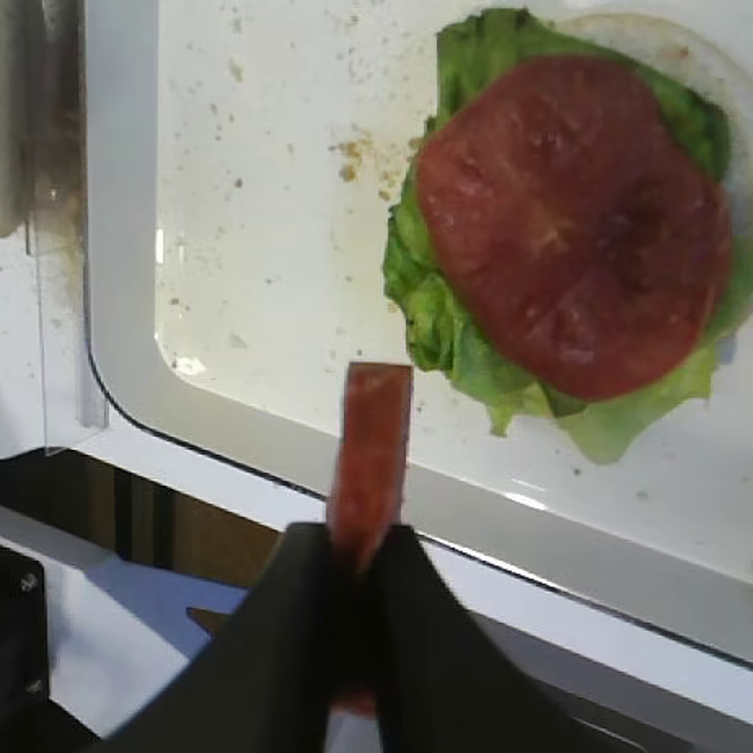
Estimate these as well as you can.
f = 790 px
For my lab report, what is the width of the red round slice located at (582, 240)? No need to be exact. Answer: That'd be about 6cm.
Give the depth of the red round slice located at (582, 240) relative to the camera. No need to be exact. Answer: I'd estimate 19cm.
